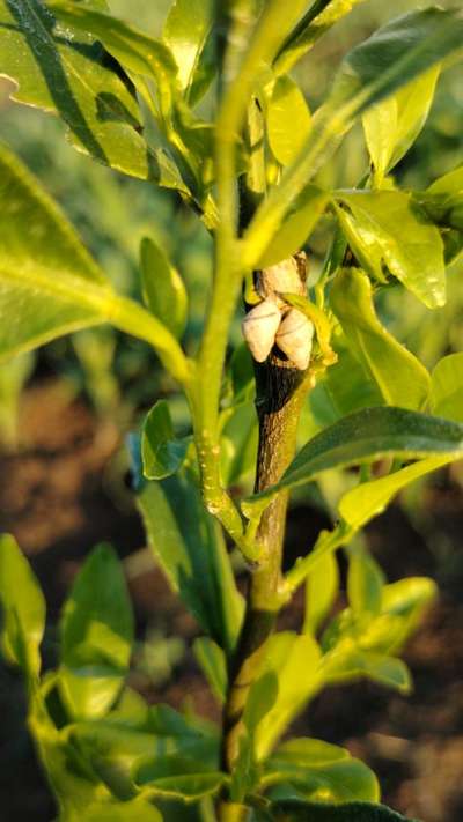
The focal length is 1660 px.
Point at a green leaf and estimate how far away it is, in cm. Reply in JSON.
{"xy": [193, 555], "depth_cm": 39.0}
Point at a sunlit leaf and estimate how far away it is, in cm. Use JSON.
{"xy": [95, 636], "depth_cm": 38.9}
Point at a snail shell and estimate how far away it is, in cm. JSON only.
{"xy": [262, 328], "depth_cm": 26.9}
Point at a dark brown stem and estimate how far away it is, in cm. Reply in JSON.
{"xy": [271, 531], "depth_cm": 31.1}
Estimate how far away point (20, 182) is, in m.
0.245
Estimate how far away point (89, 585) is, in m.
0.394
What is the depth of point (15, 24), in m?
0.288
